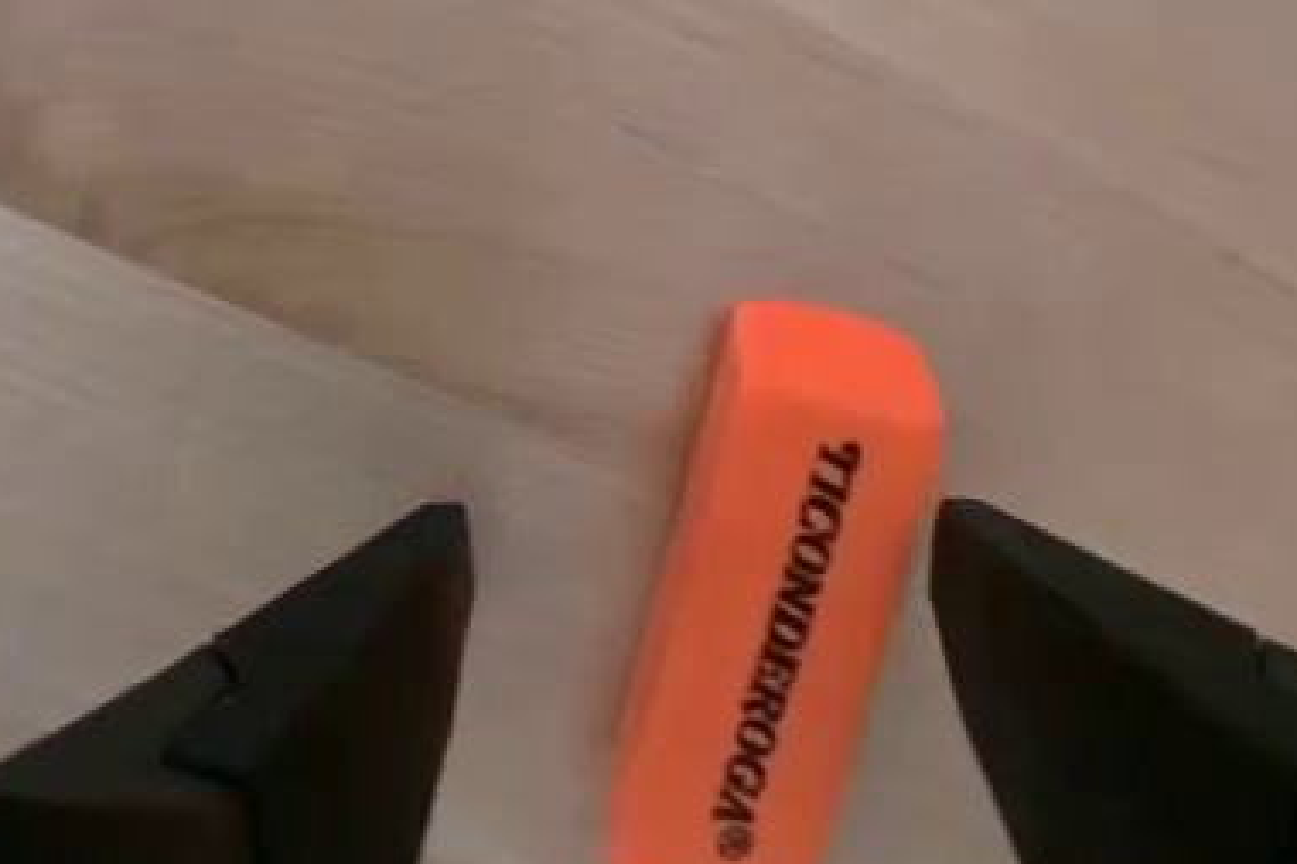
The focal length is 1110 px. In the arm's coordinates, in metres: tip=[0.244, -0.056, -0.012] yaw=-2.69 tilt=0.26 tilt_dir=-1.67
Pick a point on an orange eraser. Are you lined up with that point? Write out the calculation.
Orange eraser: at (779, 602)
Where the gripper would land: (711, 549)
Gap right in the image ~ 0.004 m
Gap up in the image ~ -0.003 m
Image right, in the arm's axes = (cos(yaw), sin(yaw)) = (cos(-2.69), sin(-2.69)) = (-0.900, -0.436)
Image up, in the arm's axes = (-sin(yaw), cos(yaw)) = (0.436, -0.900)
Move = gap right * image right + gap up * image up = 0.004 * (-0.900, -0.436) + (-0.003) * (0.436, -0.900) = (-0.005, 0.001) m
Target = tip + move = (0.244, -0.056) + (-0.005, 0.001) = (0.239, -0.055) m
Length of the move = sqrt((-0.005)**2 + 0.001**2) = 0.005 m
Lined up (within 0.02 m)? 0.005 < 0.02, so yes
